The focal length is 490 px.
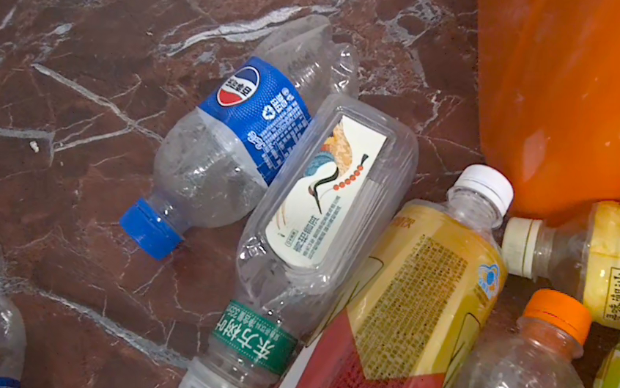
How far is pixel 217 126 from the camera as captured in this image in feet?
0.885

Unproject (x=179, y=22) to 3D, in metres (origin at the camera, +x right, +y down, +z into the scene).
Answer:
(-0.092, -0.114, 0.375)

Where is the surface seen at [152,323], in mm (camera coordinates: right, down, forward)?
(-88, 69, 285)

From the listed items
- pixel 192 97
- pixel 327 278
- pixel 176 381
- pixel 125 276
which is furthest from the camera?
pixel 192 97

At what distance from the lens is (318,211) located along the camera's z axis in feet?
0.780

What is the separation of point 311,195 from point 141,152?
0.471ft

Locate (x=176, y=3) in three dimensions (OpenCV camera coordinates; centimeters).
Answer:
(-9.5, -12.9, 38.3)

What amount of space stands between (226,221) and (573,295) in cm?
18.9

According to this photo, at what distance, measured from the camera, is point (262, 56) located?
0.285 metres

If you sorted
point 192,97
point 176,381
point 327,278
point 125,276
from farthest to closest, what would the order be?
point 192,97 → point 125,276 → point 176,381 → point 327,278

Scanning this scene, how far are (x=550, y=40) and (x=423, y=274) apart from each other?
105 mm

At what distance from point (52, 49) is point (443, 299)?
0.319m

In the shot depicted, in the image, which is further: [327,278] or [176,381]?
[176,381]

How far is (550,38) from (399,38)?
0.557 ft

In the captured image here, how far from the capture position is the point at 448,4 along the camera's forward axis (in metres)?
0.364

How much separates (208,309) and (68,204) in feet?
0.368

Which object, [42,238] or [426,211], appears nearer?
[426,211]

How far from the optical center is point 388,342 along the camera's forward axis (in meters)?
0.204

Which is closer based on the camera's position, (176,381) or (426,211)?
(426,211)

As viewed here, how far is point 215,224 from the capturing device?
288mm

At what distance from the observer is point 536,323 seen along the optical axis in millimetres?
224

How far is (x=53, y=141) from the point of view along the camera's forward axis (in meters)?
0.341

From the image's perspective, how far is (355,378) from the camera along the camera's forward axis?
0.199 m
